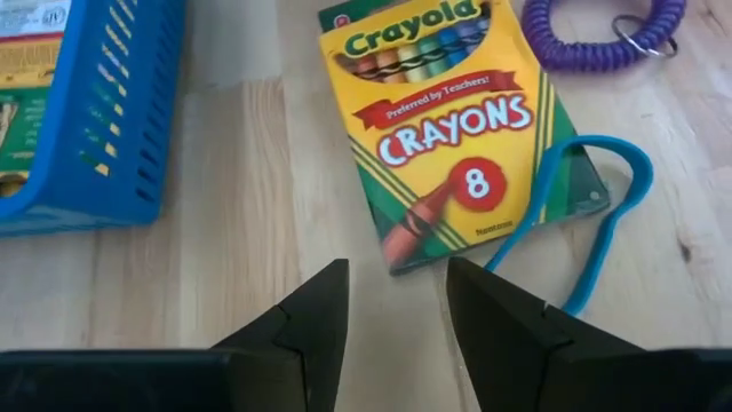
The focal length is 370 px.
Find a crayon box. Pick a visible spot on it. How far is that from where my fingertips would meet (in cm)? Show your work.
Where the fingertips would meet: at (402, 274), depth ≈ 11.0 cm
Crayon box: at (453, 112), depth ≈ 12.5 cm
Ahead = object depth - fingertip depth = 12.5 - 11.0 = 1.5 cm
Right of the fingertips ≈ 1.9 cm
Down from the fingertips ≈ -5.2 cm
Distance = sqrt(ahead^2 + right^2 + down^2) = sqrt(1.5^2 + 1.9^2 + (-5.2)^2) = 5.7 cm
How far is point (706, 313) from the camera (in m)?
0.11
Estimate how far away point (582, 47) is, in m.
0.13
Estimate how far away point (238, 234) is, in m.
0.13
